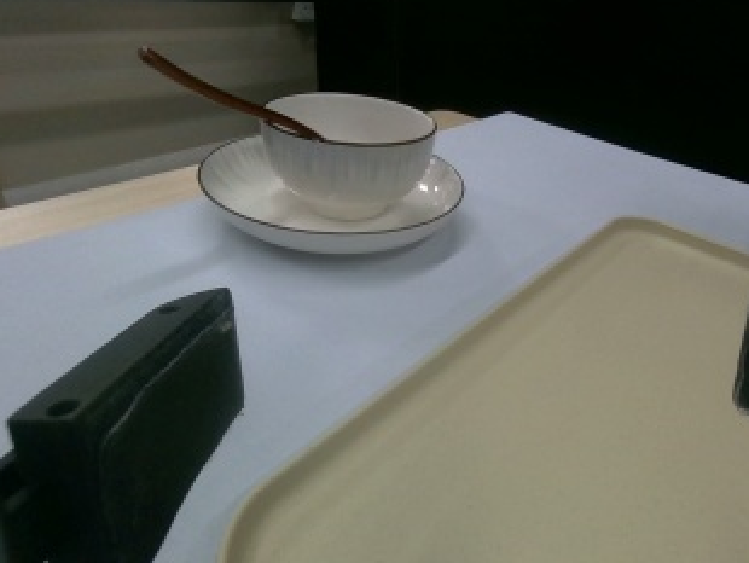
Suppose the arm on whichever side of the frame is closer handles the brown wooden spoon at (155, 61). Is that the left-side arm? yes
After a quarter turn to the left, which edge would the brown wooden spoon at (155, 61) be closer to, the top or bottom? bottom
